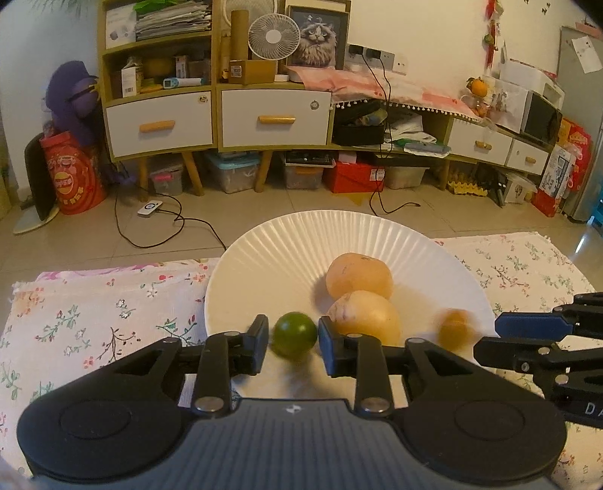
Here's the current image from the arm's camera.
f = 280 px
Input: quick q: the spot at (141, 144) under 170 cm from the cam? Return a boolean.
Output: True
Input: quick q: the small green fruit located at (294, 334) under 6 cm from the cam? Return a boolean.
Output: False
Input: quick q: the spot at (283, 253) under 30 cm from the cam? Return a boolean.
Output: True
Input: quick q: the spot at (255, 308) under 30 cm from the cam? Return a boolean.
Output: True
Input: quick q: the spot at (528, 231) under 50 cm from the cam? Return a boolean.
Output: False
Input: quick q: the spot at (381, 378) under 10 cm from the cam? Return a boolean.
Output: True
